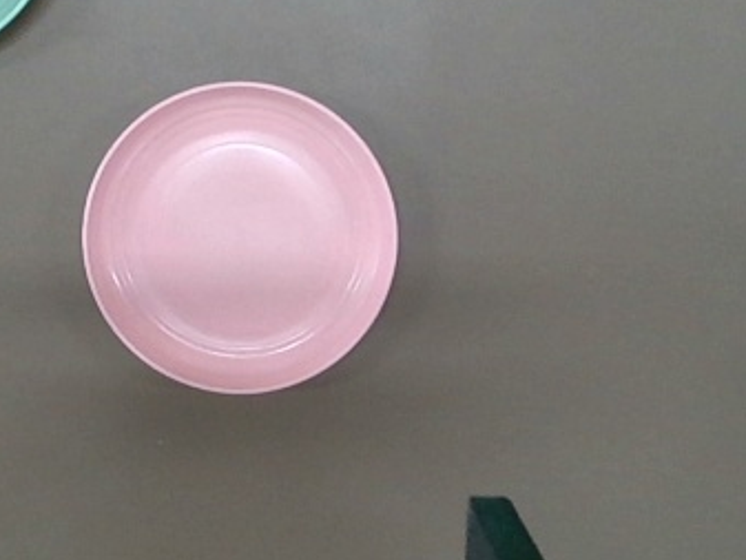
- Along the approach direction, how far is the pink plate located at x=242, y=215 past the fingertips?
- The axial distance from the jaws to the pink plate located at x=242, y=215 is 15.7 in.
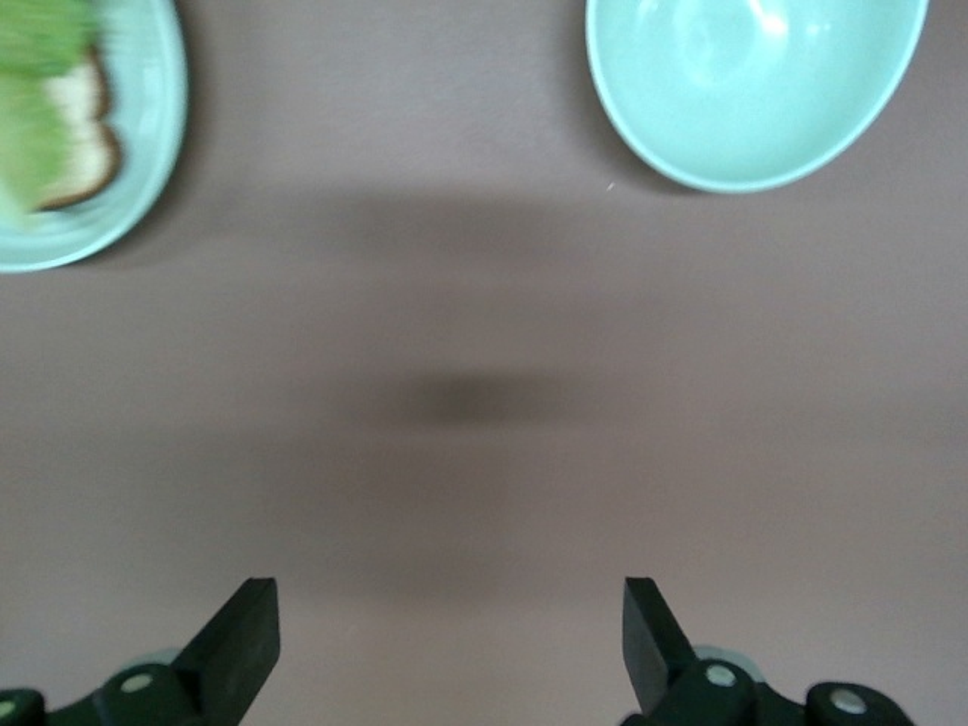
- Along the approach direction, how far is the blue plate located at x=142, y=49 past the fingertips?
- The axial distance from the jaws to the blue plate located at x=142, y=49 is 4.8 in.
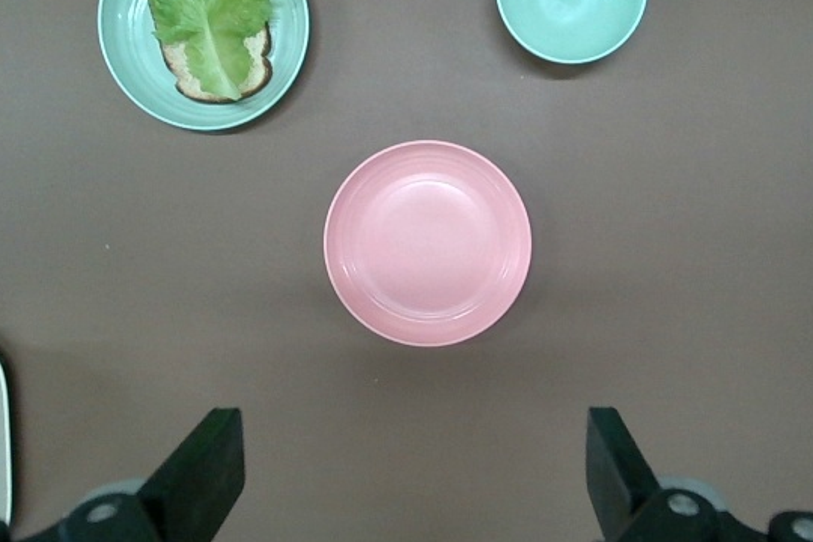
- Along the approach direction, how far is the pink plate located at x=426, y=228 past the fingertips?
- The axial distance from the jaws to the pink plate located at x=426, y=228 is 16.3 in.
